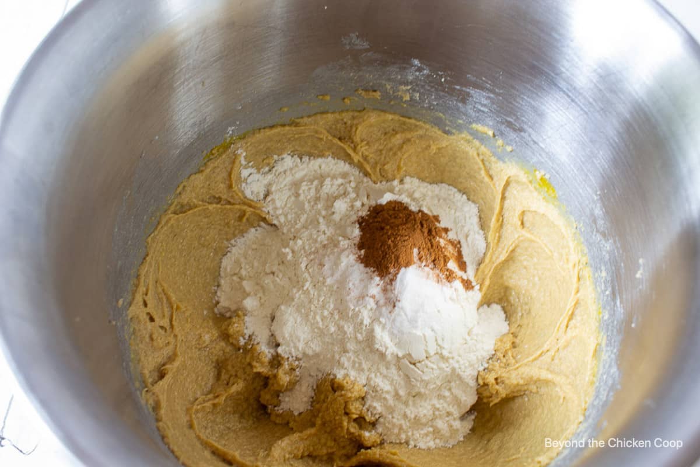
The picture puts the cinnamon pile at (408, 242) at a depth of 0.24 metres.
